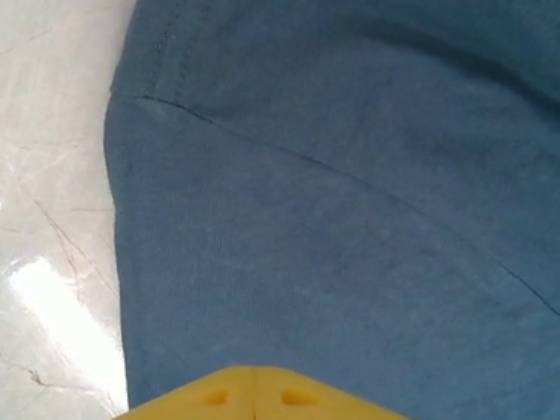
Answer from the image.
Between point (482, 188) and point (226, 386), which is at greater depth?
Point (482, 188).
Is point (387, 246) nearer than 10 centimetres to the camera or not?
No.
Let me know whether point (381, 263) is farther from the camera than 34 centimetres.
No.
